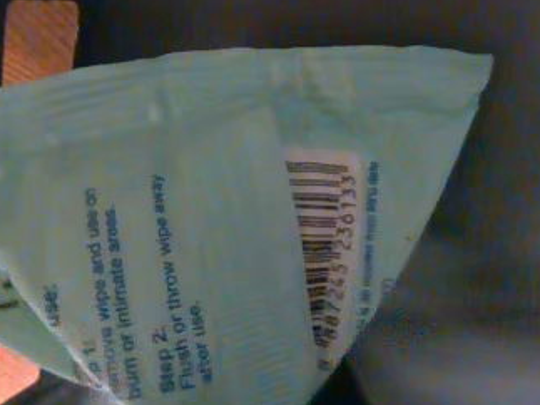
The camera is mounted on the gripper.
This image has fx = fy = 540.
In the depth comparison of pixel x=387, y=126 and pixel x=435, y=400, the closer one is pixel x=387, y=126.
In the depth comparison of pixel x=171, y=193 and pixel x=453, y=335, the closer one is pixel x=171, y=193.
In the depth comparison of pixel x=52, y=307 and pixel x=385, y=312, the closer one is pixel x=52, y=307.
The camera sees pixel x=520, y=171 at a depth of 7.7 centimeters.
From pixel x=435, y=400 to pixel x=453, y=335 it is 1.5 centimeters.
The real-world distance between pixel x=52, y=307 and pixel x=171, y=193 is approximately 2.0 centimeters.
